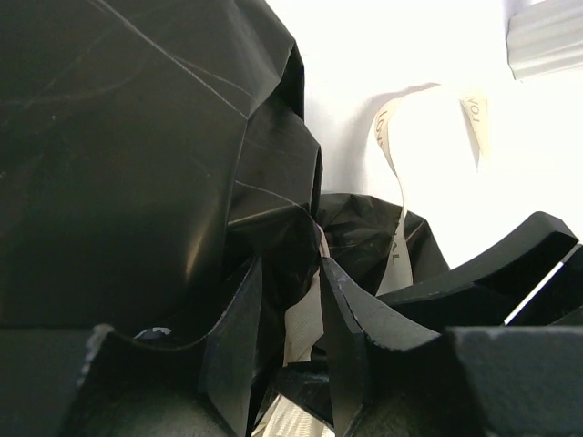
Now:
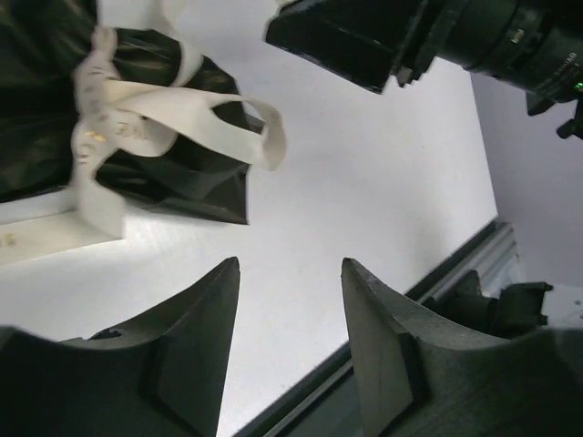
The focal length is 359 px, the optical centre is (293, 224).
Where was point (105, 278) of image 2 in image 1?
out of view
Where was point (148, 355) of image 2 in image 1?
on the gripper
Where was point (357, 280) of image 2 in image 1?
on the gripper
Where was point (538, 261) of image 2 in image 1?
out of view
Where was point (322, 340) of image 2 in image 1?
out of view
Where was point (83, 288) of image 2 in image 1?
out of view
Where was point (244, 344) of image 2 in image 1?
out of view
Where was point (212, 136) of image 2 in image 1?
hidden
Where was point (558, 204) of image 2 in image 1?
out of view
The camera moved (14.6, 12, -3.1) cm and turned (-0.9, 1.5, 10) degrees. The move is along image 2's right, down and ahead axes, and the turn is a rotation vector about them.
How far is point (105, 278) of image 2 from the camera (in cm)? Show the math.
Match in image 1: out of view, so can't triangulate
Depth by eye ≈ 25.7 cm
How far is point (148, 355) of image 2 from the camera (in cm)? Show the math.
Match in image 1: it moves with the camera, so can't triangulate
Depth by eye ≈ 5.7 cm
